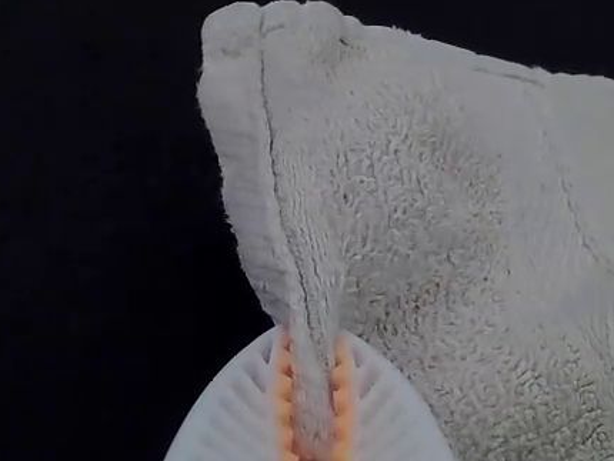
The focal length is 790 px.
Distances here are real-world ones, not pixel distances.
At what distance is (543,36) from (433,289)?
0.107 meters

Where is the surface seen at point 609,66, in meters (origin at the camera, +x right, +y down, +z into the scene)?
(0.096, -0.052, 0.230)

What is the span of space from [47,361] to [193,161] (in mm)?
64

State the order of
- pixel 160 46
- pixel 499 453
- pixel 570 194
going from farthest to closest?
pixel 160 46 > pixel 570 194 > pixel 499 453

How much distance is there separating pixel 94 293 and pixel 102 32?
8.2cm

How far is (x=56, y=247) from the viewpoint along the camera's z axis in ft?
0.618

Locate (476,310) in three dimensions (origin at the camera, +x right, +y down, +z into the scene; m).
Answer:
(0.037, 0.018, 0.171)

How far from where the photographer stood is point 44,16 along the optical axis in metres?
0.221

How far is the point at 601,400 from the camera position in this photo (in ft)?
0.544

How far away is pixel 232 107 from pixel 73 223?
0.056 metres

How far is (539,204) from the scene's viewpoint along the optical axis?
0.607 ft

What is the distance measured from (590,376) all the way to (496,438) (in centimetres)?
2.8

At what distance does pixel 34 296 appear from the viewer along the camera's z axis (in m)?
0.182

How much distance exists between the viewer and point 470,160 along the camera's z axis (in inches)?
7.20

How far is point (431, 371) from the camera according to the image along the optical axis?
16.4 centimetres

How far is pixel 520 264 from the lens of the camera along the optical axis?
0.178 meters

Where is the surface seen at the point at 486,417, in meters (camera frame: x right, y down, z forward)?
(0.038, 0.040, 0.162)

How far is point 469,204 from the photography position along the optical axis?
179mm

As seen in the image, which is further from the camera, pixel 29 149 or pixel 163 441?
pixel 29 149

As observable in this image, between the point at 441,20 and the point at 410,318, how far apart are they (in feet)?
0.347

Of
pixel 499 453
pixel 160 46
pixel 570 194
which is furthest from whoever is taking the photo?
pixel 160 46

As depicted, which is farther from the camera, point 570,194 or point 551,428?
point 570,194

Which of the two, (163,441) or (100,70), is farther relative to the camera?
(100,70)
